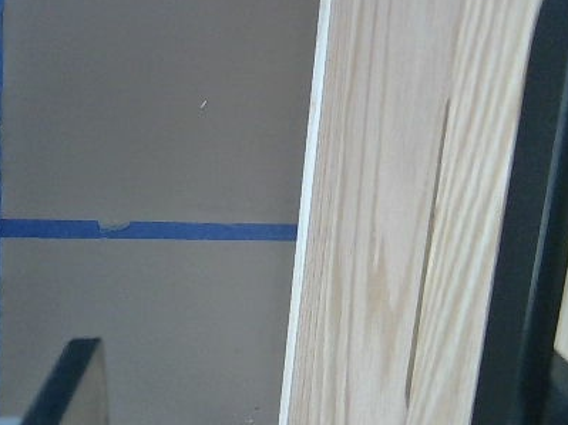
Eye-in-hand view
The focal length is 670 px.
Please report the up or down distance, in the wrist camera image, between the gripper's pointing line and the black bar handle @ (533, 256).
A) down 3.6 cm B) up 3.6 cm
B
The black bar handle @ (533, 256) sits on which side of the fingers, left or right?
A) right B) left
A
